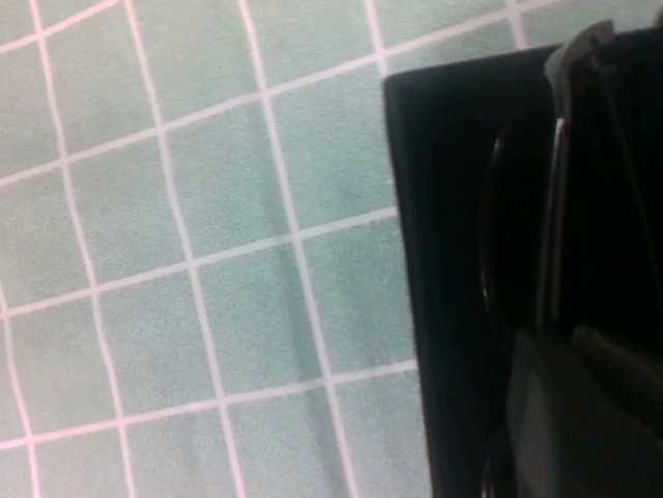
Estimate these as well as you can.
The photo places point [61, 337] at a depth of 0.234 m.
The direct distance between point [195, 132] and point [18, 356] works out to 0.109 m.
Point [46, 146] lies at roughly 0.234 m from the camera.
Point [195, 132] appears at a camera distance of 0.218 m.
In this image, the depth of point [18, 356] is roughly 0.239 m.
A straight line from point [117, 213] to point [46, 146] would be 0.039 m long.
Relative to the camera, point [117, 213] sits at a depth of 0.226 m.
